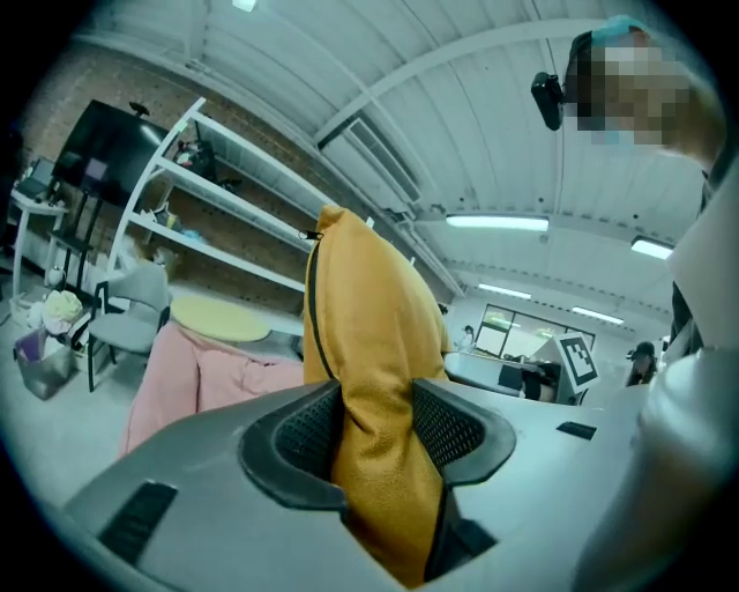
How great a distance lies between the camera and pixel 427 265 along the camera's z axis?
3.98 metres

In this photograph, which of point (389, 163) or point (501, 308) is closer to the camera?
point (389, 163)

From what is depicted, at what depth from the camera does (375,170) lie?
178.8cm

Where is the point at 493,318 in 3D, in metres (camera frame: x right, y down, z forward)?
(3.581, 0.686, 4.607)

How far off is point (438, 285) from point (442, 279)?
198 millimetres

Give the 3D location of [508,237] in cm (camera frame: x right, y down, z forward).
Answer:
(209.8, -90.2, 225.2)

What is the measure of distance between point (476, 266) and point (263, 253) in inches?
158.89

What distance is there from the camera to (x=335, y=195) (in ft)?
6.99

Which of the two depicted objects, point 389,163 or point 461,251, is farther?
point 461,251

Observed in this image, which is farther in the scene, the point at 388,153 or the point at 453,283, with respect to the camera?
the point at 453,283

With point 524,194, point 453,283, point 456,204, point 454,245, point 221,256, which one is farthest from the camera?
point 453,283

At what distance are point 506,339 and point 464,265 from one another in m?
2.59

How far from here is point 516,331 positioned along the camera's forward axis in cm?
412.7

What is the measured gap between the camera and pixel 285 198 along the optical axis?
168.2cm

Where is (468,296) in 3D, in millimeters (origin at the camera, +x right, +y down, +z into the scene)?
(2855, 30, 4904)

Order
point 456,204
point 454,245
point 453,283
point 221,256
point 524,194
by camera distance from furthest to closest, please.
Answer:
point 453,283 > point 454,245 > point 456,204 > point 524,194 > point 221,256

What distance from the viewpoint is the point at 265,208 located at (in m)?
1.61

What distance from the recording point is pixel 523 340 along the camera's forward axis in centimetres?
394.5

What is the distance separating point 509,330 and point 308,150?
6019 mm

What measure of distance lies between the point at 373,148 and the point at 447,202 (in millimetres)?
1288

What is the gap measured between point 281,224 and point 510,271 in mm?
4084

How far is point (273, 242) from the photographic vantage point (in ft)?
5.79

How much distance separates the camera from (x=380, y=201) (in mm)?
2364
